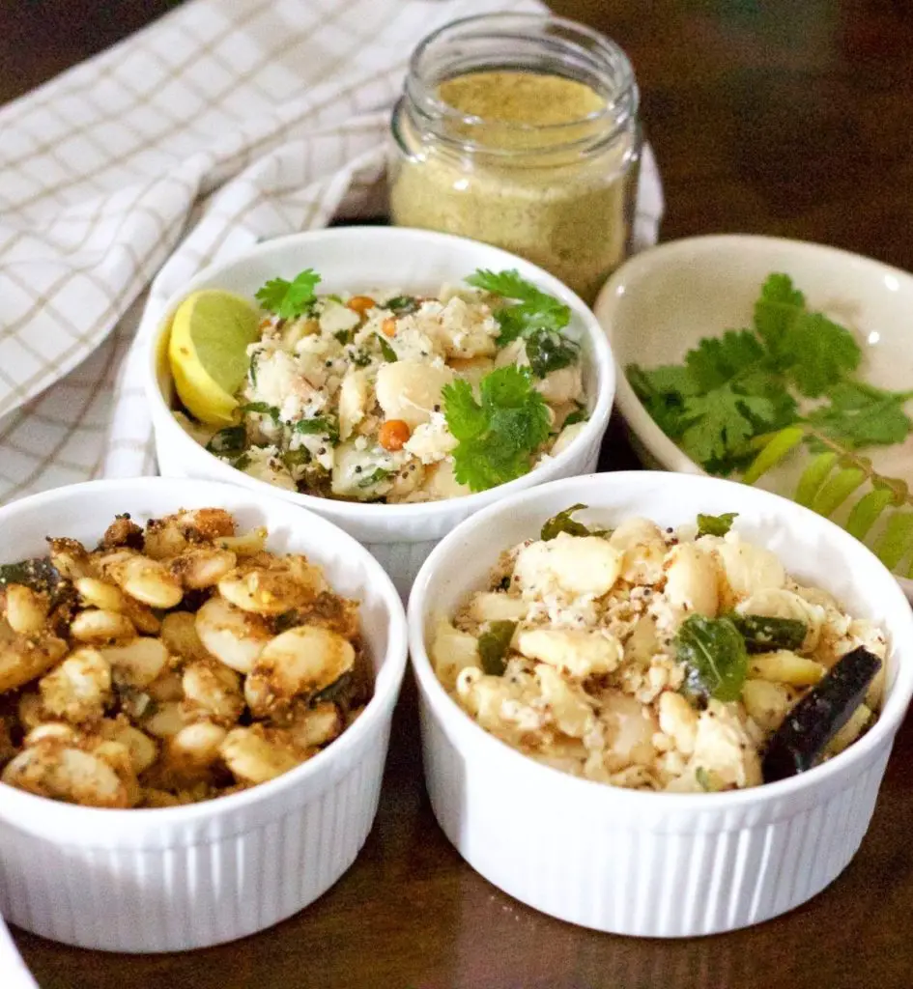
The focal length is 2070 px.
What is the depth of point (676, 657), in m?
0.369
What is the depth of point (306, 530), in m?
0.396
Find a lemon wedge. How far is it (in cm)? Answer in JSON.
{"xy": [212, 353], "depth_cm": 43.7}
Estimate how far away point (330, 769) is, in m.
0.354
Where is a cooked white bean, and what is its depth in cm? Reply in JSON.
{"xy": [296, 667], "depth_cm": 36.2}
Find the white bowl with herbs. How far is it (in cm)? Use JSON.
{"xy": [380, 381], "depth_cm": 42.4}
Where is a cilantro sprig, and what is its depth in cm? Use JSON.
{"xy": [495, 427], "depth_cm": 41.6}
